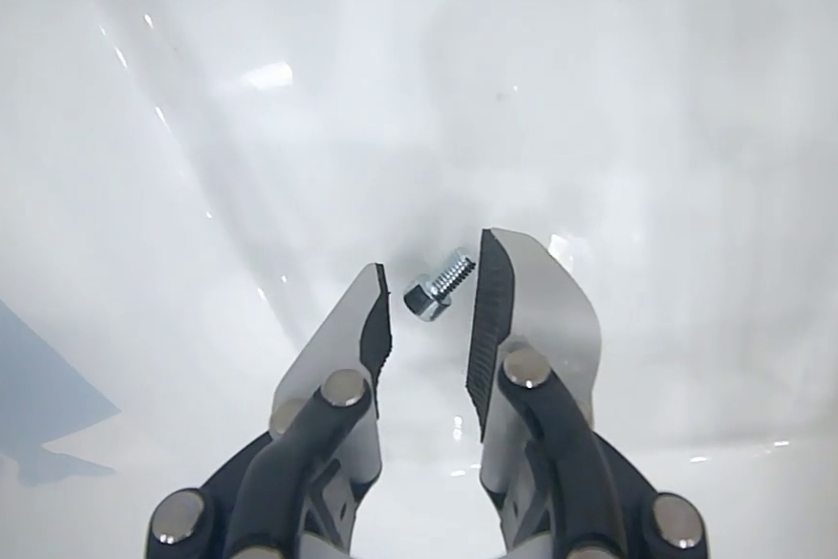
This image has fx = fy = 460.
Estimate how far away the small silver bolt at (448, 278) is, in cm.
14.6
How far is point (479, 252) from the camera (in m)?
0.126
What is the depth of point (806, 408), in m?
0.154
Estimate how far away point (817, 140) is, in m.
0.106
